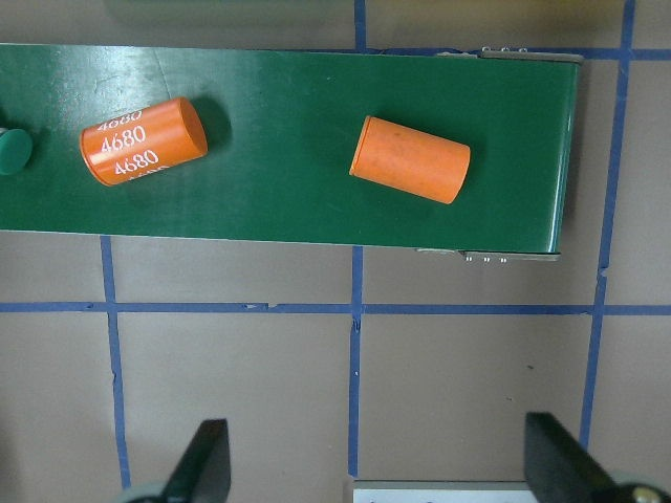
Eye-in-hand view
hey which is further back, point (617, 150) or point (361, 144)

point (617, 150)

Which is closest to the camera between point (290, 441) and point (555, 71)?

point (555, 71)

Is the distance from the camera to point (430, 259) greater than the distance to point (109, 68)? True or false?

true

